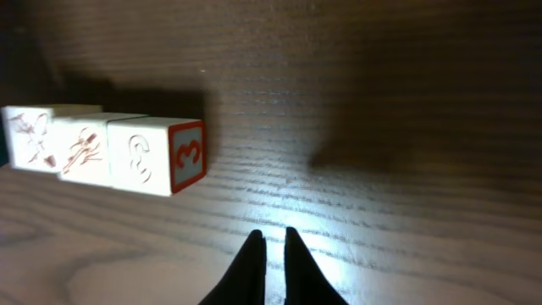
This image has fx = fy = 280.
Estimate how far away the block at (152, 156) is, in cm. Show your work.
Physical span ≈ 3.9 cm
Edge pixels: (111, 156), (204, 156)
Span in pixels = 204 − 111 = 93 px
Distance from the camera = focal length × physical span ÷ span in pixels = 280 × 3.9 ÷ 93 = 11.7 cm
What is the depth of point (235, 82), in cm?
12.4
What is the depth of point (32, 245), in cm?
19.0
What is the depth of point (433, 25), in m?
0.099
